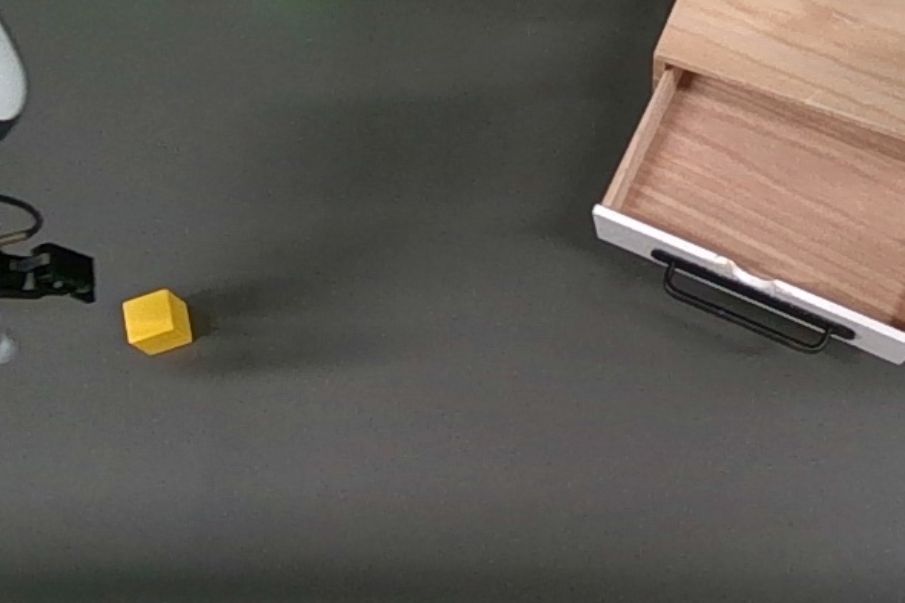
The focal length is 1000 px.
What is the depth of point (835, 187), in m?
0.996
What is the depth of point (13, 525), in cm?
102.9
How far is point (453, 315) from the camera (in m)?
1.096
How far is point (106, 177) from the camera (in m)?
1.173
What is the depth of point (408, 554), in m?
1.013
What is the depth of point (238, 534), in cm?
102.1
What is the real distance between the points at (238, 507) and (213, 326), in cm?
20.2
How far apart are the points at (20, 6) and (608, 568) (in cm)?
100.4
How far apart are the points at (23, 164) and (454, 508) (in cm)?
66.6
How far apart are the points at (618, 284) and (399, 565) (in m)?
0.372
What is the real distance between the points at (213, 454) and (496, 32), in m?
0.580
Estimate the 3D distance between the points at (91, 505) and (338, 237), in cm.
37.6
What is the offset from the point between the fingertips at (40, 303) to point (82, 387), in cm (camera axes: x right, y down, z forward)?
-5.4, 9.9, 18.2
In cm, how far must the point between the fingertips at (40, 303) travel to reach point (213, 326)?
22.2
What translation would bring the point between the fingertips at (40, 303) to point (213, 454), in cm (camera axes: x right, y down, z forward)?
10.0, 16.6, 14.9
